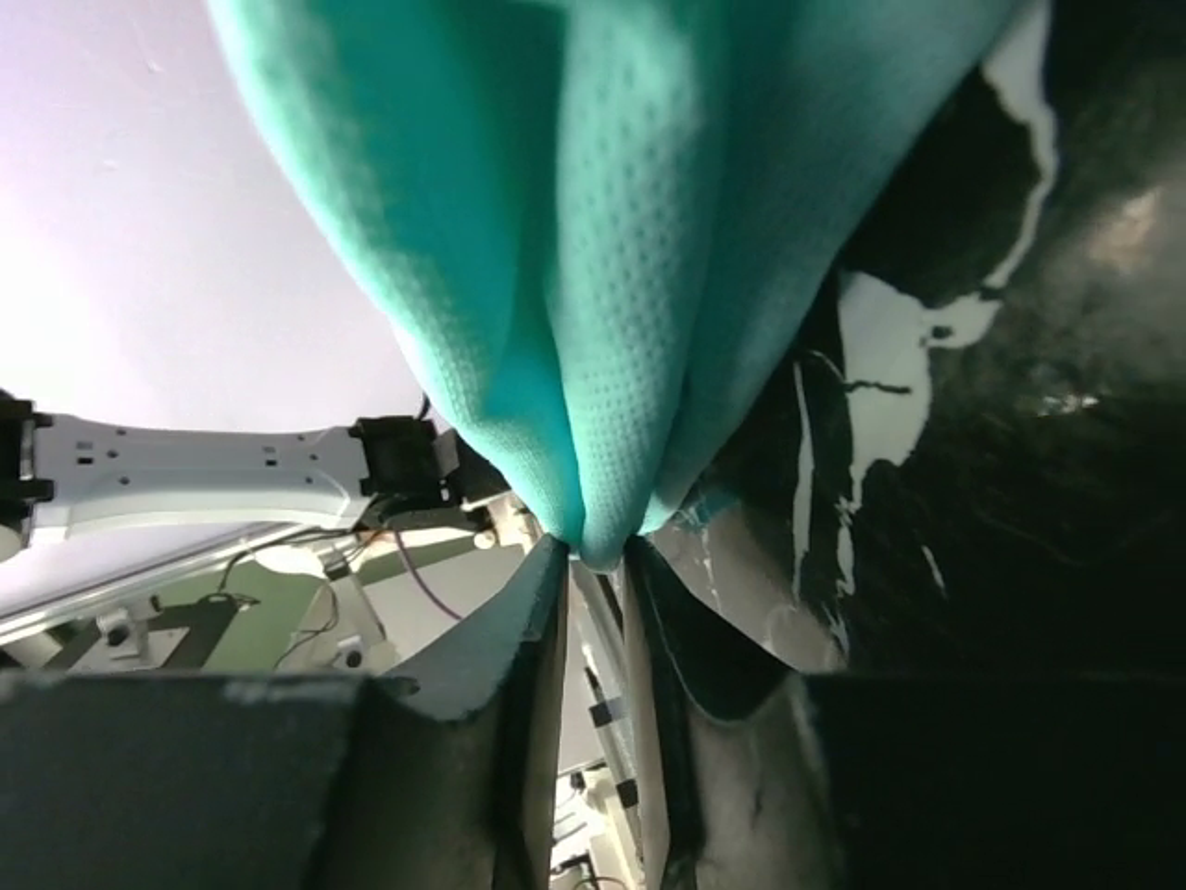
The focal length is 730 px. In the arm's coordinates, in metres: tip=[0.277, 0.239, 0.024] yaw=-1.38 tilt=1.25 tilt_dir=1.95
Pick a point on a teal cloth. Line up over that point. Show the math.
Teal cloth: at (595, 203)
Going straight down, the gripper lands at: (688, 516)
Error right in the image ≈ 0.009 m (measured parallel to the ground, though from here the point appears left of the landing spot)
Error up in the image ≈ 0.095 m
Image right, in the arm's axes = (cos(yaw), sin(yaw)) = (cos(-1.38), sin(-1.38)) = (0.190, -0.982)
Image up, in the arm's axes = (-sin(yaw), cos(yaw)) = (0.982, 0.190)
Move = error right × image right + error up × image up = 0.009 × (0.190, -0.982) + 0.095 × (0.982, 0.190) = (0.095, 0.009) m
New position = tip + move = (0.277, 0.239) + (0.095, 0.009) = (0.372, 0.248) m
Distance to move = √(0.095² + 0.009²) = 0.095 m
Lined up before the move (within 0.02 m)? 0.095 ≥ 0.02, so no
